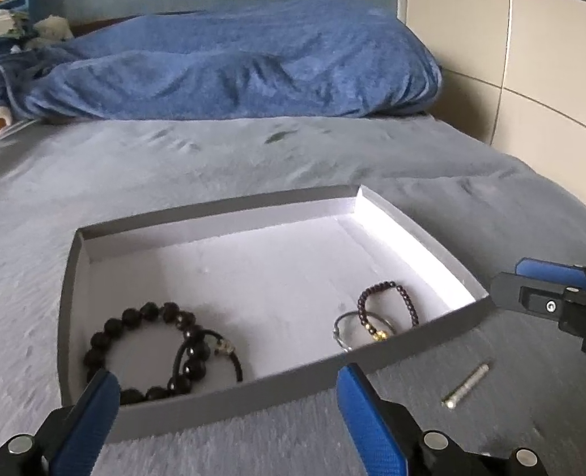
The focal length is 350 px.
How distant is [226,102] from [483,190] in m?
0.66

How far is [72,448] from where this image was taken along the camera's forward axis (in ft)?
0.21

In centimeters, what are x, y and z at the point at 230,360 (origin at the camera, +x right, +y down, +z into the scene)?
(-3.8, 7.7, 20.8)

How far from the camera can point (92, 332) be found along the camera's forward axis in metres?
0.21

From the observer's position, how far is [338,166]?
1.779 feet

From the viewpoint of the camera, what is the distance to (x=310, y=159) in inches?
21.90

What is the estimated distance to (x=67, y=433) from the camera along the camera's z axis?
6.6 cm

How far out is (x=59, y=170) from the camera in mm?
474

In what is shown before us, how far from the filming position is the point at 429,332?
214 millimetres

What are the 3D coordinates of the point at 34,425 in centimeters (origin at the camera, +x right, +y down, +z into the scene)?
(-14.8, 10.8, 14.0)

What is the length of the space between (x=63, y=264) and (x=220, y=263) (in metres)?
0.15

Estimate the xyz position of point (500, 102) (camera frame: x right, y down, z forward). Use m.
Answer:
(0.954, -0.626, 1.293)

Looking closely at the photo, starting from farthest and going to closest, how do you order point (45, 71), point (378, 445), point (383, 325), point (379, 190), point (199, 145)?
point (45, 71) > point (199, 145) > point (379, 190) > point (383, 325) > point (378, 445)

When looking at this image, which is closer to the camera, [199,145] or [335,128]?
[199,145]

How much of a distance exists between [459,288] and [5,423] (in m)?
0.34

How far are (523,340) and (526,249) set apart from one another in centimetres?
19.0

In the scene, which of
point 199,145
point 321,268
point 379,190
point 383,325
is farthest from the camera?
point 199,145

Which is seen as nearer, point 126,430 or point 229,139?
point 126,430

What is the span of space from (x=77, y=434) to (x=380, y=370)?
0.19 meters

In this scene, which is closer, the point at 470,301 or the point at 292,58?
the point at 470,301

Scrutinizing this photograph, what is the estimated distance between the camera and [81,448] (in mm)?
68

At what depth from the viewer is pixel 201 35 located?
95.5cm

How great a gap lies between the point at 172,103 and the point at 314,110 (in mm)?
382
